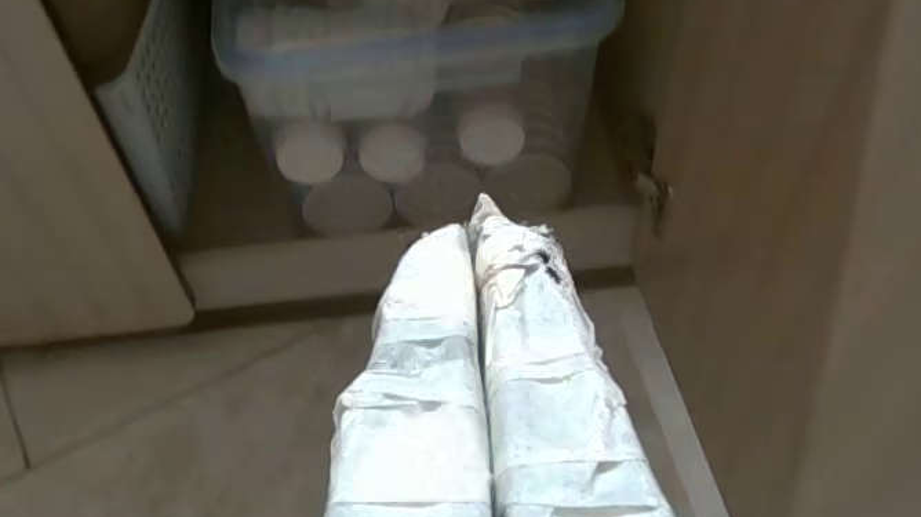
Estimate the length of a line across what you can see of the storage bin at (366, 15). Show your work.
Physical span ≈ 30.0 cm
Edges: (213, 24), (622, 2)
Span in pixels = √((622 - 213)² + (24 - 2)²) = 410 px
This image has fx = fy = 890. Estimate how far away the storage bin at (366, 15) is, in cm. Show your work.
Depth = focal length × physical span / span in pixels = 890 × 30.0 / 410 = 65.1 cm
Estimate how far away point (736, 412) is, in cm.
62.1
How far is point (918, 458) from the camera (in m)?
0.413
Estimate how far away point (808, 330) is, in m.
0.496
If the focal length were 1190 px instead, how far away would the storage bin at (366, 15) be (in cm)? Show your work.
Depth = focal length × physical span / span in pixels = 1190 × 30.0 / 410 = 87.1 cm
